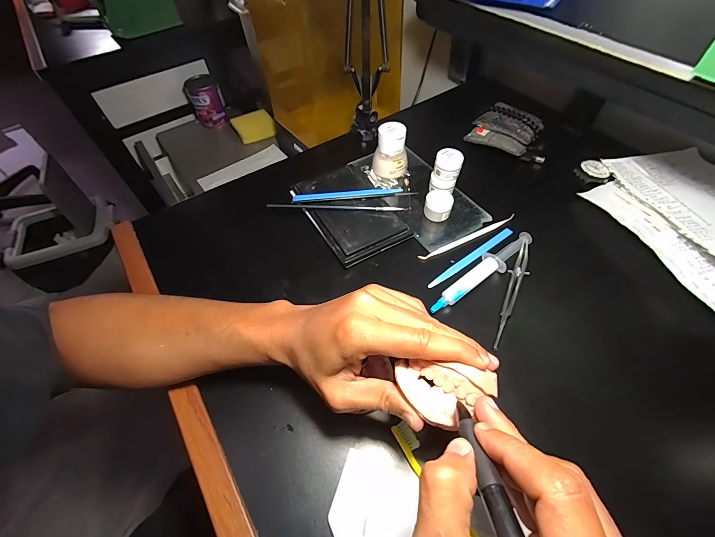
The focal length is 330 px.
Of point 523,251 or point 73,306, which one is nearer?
point 73,306

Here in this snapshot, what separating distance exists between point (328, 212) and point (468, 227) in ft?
0.585

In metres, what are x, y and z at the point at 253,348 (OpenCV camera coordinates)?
(-0.083, 0.064, 0.264)

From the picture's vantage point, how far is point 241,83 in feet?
3.057

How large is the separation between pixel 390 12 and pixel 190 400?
0.722m

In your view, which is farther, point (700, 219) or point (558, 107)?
point (558, 107)

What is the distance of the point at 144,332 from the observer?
0.893ft

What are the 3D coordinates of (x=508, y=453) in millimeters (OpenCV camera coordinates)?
(69, 85, 151)

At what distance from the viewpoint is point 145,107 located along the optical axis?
3.040 ft

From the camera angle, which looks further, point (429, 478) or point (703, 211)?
point (703, 211)

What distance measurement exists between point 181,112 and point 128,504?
1.157 metres

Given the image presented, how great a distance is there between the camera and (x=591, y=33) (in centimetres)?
33.1

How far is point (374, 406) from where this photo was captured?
0.225 metres

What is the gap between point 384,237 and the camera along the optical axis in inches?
15.33

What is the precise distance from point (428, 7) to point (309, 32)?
0.315 m

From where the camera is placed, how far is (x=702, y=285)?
1.134 ft

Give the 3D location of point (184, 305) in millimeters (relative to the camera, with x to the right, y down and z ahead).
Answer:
(-153, 33, 291)

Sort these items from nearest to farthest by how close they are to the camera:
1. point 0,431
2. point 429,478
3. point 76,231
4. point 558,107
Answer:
point 429,478
point 0,431
point 558,107
point 76,231

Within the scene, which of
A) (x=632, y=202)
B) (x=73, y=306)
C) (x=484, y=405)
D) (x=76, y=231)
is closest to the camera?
(x=484, y=405)

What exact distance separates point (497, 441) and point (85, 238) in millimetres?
1245

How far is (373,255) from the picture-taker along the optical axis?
394 millimetres

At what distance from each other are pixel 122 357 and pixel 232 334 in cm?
9.8

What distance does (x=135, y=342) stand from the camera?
10.67 inches
